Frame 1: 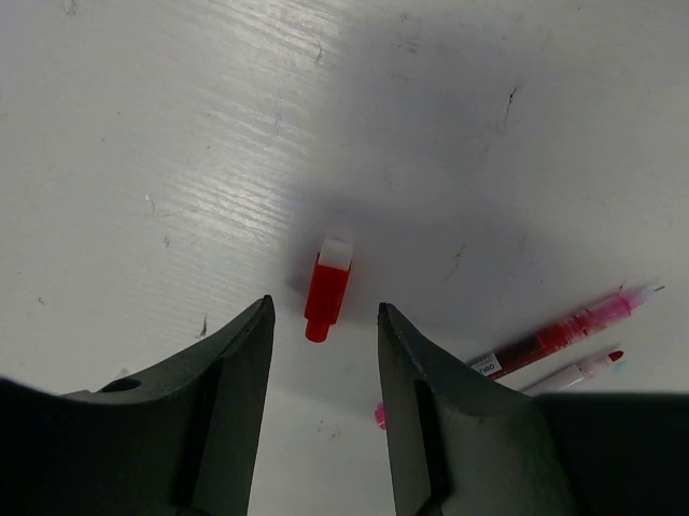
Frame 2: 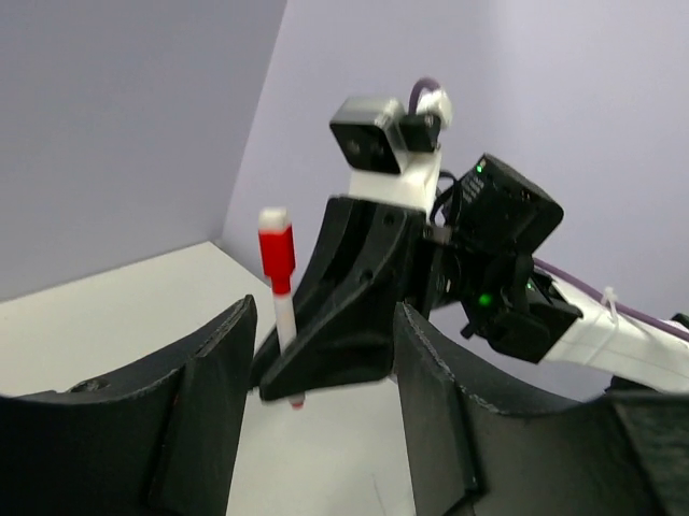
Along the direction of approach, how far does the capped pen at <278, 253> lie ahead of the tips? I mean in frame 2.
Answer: 38 mm
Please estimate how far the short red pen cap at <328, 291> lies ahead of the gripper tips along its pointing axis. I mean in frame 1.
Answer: 9 mm
